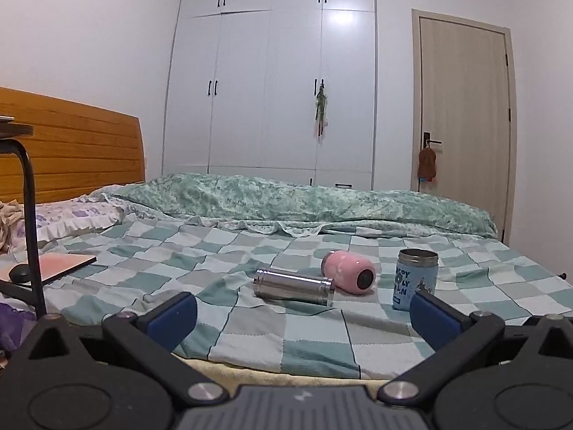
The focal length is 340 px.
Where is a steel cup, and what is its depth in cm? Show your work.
Pixel: (294, 286)
Edge pixels: (252, 282), (334, 291)
Apparent size = sqrt((334 - 252)**2 + (291 - 282)**2) = 82 px
Physical size ~ 15.9 cm
Distance = focal length * physical size / apparent size = 340 * 15.9 / 82 = 65.9 cm
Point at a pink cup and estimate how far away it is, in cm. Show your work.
Pixel: (349, 272)
Edge pixels: (341, 290), (355, 253)
Apparent size = sqrt((355 - 341)**2 + (290 - 253)**2) = 40 px
Physical size ~ 8.7 cm
Distance = focal length * physical size / apparent size = 340 * 8.7 / 40 = 73.9 cm
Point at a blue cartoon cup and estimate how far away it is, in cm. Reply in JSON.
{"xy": [414, 280], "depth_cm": 57.7}
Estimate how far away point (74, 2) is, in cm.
126.0
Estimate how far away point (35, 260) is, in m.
0.337
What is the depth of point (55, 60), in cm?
125.8
